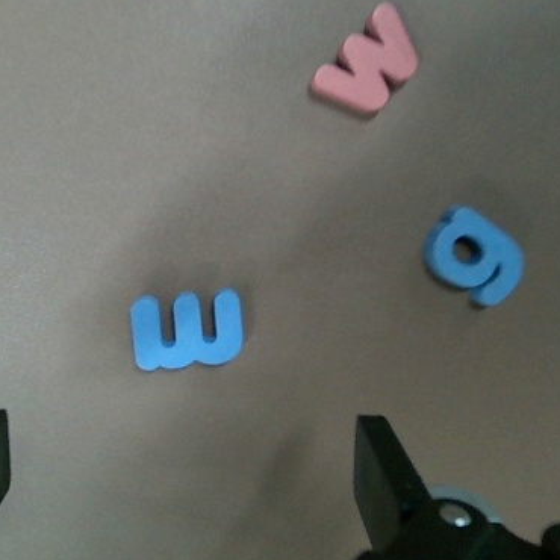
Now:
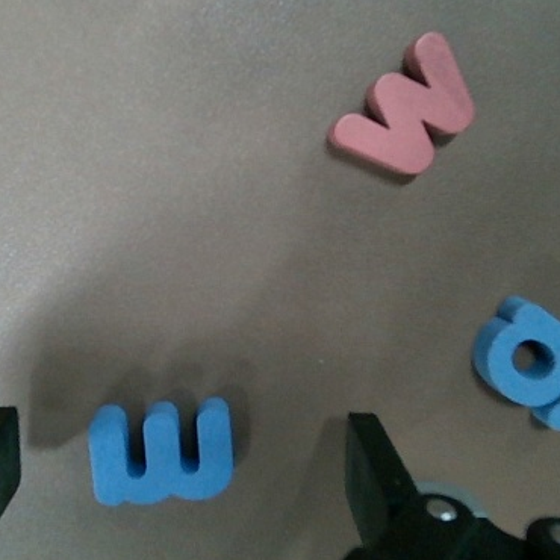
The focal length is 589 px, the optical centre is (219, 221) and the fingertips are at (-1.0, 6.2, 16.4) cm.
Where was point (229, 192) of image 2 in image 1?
[235, 129]
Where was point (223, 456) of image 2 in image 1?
[235, 330]
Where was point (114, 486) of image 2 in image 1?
[151, 354]
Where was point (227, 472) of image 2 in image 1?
[239, 342]
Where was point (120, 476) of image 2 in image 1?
[155, 346]
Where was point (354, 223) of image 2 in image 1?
[331, 150]
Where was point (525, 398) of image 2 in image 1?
[463, 281]
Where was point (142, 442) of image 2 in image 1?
[172, 321]
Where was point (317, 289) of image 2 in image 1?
[304, 202]
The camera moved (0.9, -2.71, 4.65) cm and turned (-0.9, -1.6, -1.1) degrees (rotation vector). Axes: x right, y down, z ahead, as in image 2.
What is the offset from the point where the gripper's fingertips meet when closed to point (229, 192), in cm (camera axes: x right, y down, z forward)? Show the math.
Same point in image 1: (235, 129)
Lens distortion: small
Corrected for the turn = (235, 129) rotated by (0.9, 1.6, 1.1) degrees = (253, 120)
Parallax in y = 120 − 192 = -72 px
Pixels from centre = 120 − 221 = -101 px
Depth = (focal length × move down − pixels from centre × move ahead) ÷ parallax = (589 × (-2.71) − (-101) × 4.65) ÷ (-72) = (-1596.19 − (-469.65)) ÷ (-72) = -1126.54 ÷ (-72) = 15.6 cm
Right of the camera = (x − centre x) × depth ÷ focal length = (229 − 219) × 15.6 ÷ 589 = 0.3 cm
Down from the camera = (y − centre y) × depth ÷ focal length = (192 − 221) × 15.6 ÷ 589 = -0.8 cm
From the fingertips = (right, down, depth) − fingertips = (0.3, -0.8, 15.6) − (-1.0, 6.2, 16.4) = (1.3, -7.0, -0.8) cm
Between the fingers? no
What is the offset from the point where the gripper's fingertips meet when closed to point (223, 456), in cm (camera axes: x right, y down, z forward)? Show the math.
Same point in image 1: (235, 330)
Lens distortion: small
Corrected for the turn = (235, 330) rotated by (0.9, 1.6, 1.1) degrees = (249, 321)
Parallax in y = 321 − 456 = -135 px
Pixels from centre = 321 − 221 = 100 px
Depth = (focal length × move down − pixels from centre × move ahead) ÷ parallax = (589 × (-2.71) − 100 × 4.65) ÷ (-135) = (-1596.19 − 465) ÷ (-135) = -2061.19 ÷ (-135) = 15.3 cm
Right of the camera = (x − centre x) × depth ÷ focal length = (223 − 219) × 15.3 ÷ 589 = 0.1 cm
Down from the camera = (y − centre y) × depth ÷ focal length = (456 − 221) × 15.3 ÷ 589 = 6.1 cm
From the fingertips = (right, down, depth) − fingertips = (0.1, 6.1, 15.3) − (-1.0, 6.2, 16.4) = (1.1, -0.1, -1.1) cm
Between the fingers? yes
